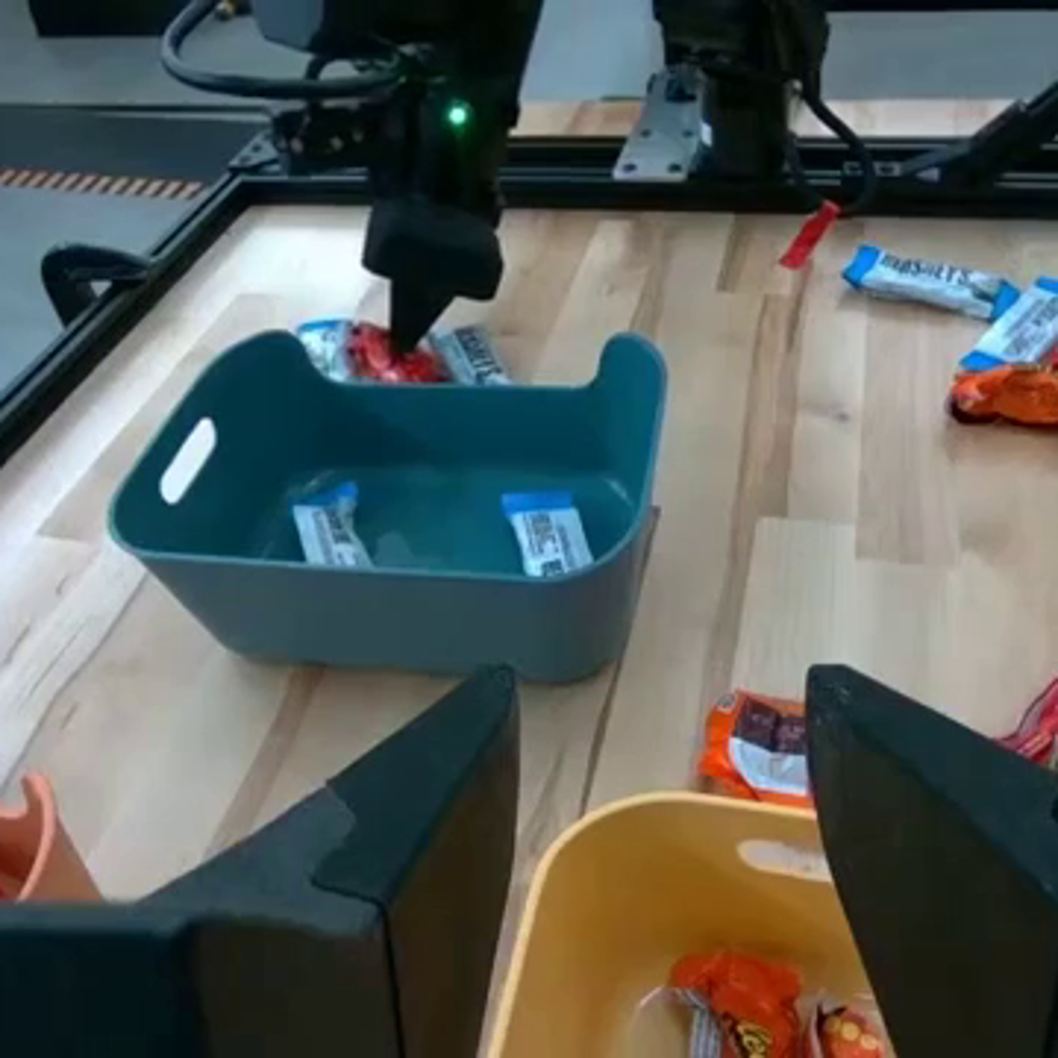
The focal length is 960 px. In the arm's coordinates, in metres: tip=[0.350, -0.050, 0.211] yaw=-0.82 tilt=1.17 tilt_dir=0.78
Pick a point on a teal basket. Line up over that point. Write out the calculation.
Teal basket: at (271, 436)
Spot straight below the gripper: below the picture
Gap right in the picture ≈ -0.166 m
Gap up in the picture ≈ 0.287 m
Picture right, in the arm's axes = (cos(yaw), sin(yaw)) = (cos(-0.82), sin(-0.82)) = (0.682, -0.731)
Picture up, in the arm's axes = (-sin(yaw), cos(yaw)) = (0.731, 0.682)
Move = gap right × picture right + gap up × picture up = -0.166 × (0.682, -0.731) + 0.287 × (0.731, 0.682) = (0.097, 0.317) m
New position = tip + move = (0.350, -0.050) + (0.097, 0.317) = (0.447, 0.267) m
Distance to move = √(0.097² + 0.317²) = 0.332 m
Lined up already (within 0.02 m)? 0.332 ≥ 0.02, so no
